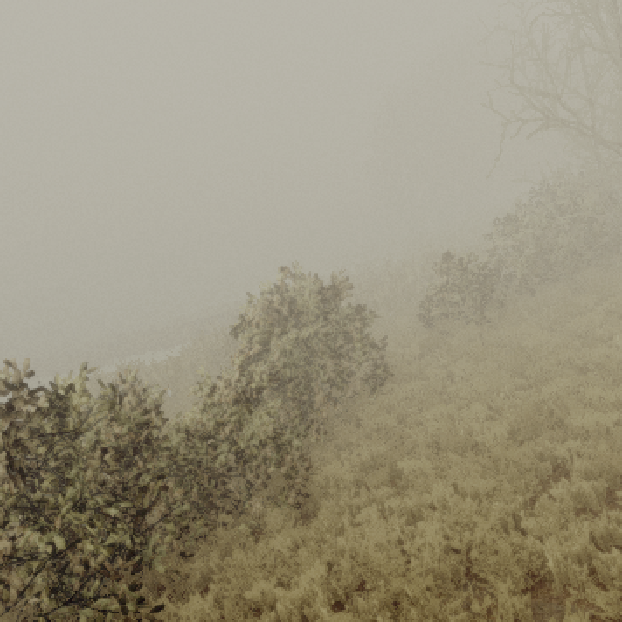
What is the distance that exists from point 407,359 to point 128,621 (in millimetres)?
10305

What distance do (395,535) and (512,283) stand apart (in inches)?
566

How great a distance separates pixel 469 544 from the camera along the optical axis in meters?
6.69

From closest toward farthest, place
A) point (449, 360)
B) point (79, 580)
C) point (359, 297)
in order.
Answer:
point (79, 580) → point (449, 360) → point (359, 297)

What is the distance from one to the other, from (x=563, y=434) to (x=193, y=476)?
5.62 meters

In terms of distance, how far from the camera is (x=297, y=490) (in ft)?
27.7

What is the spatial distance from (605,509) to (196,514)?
608cm

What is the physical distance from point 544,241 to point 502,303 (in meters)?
3.35

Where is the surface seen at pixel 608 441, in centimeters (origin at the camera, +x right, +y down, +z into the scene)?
(407, 183, 790)

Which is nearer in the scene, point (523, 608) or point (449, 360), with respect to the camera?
point (523, 608)

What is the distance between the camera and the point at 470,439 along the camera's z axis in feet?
28.9

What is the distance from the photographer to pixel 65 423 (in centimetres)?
697

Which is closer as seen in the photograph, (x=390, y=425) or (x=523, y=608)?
(x=523, y=608)

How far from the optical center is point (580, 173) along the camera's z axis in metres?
19.9

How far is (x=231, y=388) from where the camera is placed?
346 inches

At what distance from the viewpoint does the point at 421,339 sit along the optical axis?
16.0m

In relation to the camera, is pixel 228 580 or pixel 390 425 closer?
pixel 228 580

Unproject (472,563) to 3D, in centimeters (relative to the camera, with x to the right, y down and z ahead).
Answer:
(188, 299, 652)

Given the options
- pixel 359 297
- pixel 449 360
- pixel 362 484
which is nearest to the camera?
pixel 362 484

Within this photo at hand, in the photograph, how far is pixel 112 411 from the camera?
6.78 metres
